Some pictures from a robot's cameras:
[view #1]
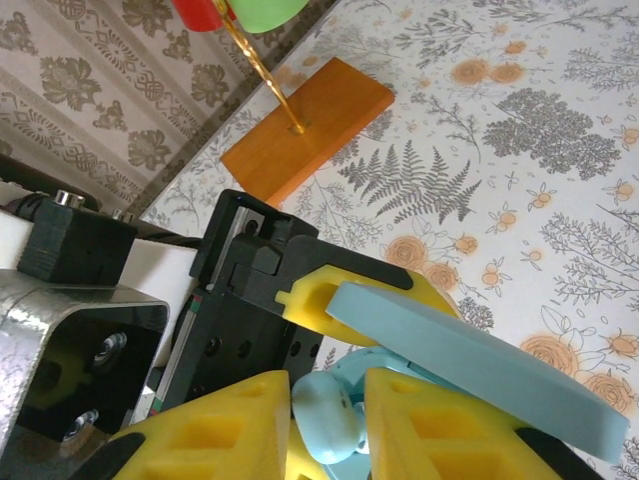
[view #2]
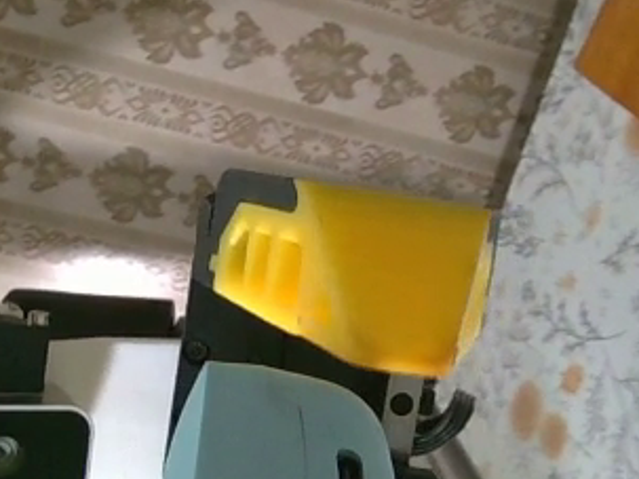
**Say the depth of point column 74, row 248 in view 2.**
approximately 71.7 cm

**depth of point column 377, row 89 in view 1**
approximately 47.5 cm

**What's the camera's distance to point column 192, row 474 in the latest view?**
approximately 8.6 cm

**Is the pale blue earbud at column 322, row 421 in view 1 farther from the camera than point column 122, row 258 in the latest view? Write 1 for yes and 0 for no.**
0

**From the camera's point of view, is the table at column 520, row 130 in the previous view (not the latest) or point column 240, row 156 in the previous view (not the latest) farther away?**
point column 240, row 156 in the previous view (not the latest)

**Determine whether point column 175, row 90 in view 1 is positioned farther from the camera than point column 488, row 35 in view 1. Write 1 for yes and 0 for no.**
1

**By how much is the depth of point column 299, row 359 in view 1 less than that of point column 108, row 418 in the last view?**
3.5 cm

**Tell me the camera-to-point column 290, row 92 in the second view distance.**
approximately 70.9 cm

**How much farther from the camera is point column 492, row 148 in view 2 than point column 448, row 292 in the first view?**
40.2 cm

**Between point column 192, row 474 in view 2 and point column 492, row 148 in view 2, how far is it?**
approximately 69.7 cm

